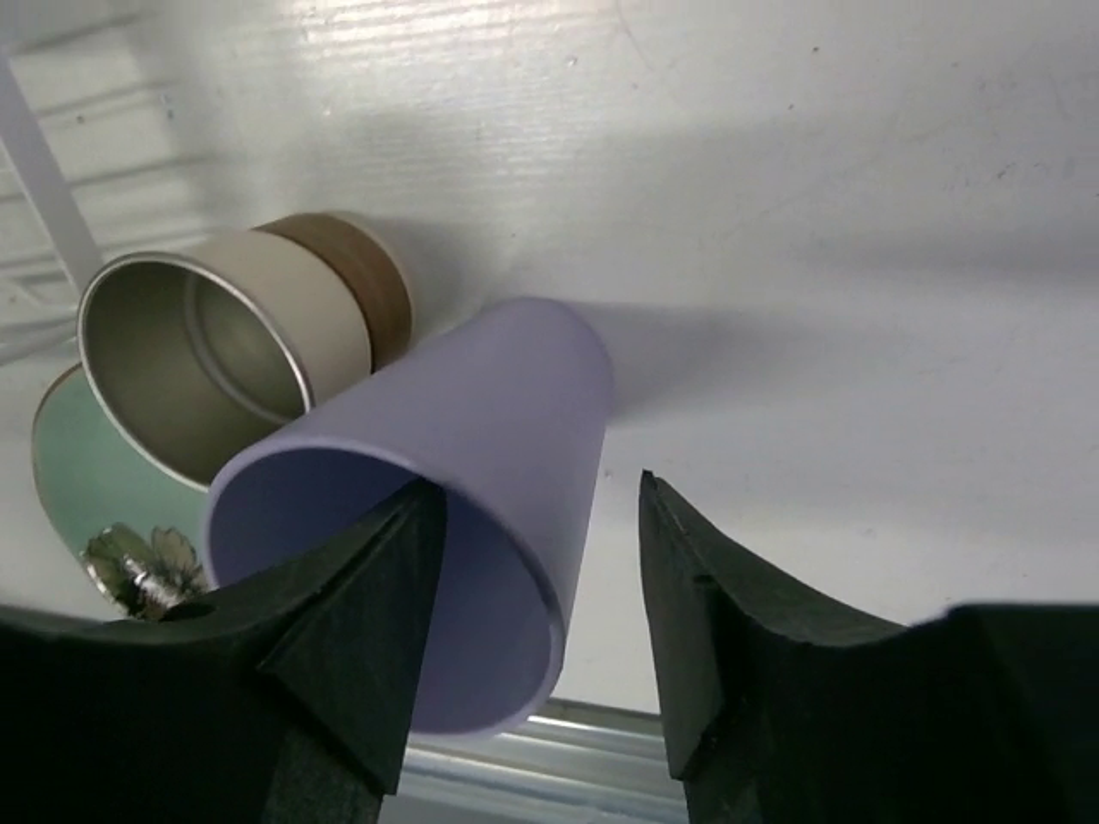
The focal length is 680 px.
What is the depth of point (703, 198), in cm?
21.3
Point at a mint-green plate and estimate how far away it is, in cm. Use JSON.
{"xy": [97, 484], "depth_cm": 33.4}
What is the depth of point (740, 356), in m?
0.23
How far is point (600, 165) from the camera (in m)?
0.22
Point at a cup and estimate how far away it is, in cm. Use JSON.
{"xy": [215, 342], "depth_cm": 23.3}
